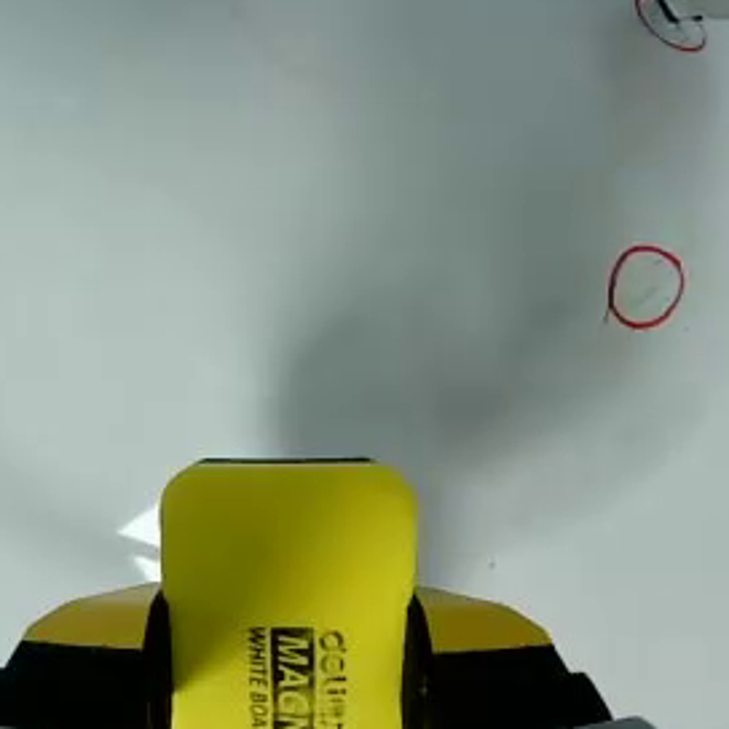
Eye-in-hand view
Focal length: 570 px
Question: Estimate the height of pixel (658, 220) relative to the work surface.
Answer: 0 millimetres.

